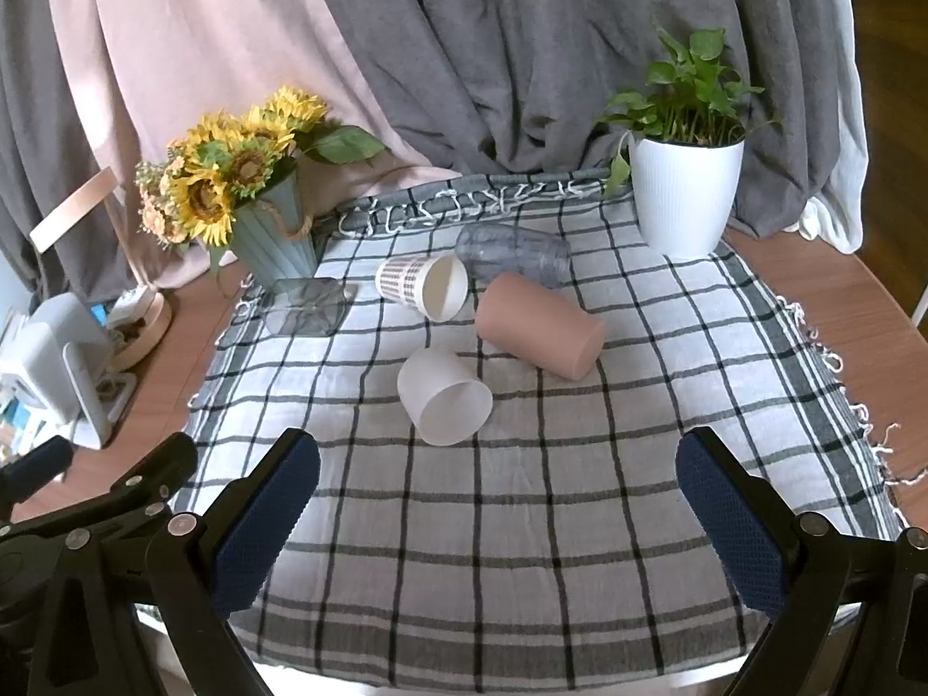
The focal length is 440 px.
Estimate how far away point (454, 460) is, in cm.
34.6
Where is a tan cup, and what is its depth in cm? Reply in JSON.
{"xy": [527, 319], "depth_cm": 37.9}
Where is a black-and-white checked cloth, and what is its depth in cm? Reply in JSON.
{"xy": [543, 552], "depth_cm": 27.4}
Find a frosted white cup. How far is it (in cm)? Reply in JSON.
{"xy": [445, 402], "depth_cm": 33.3}
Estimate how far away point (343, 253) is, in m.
0.631
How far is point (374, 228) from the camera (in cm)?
65.0
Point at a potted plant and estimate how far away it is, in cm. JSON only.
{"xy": [693, 191], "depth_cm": 42.8}
